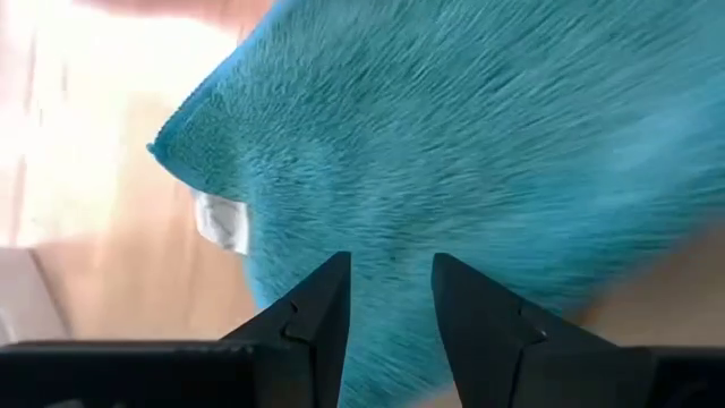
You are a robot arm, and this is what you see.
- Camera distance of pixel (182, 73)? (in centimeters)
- 15.1cm
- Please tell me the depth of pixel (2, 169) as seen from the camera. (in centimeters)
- 20.6cm
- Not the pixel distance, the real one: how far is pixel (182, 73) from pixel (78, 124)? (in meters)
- 0.072m
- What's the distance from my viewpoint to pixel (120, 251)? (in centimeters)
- 17.4cm
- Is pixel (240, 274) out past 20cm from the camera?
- no
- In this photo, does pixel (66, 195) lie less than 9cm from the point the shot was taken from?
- no
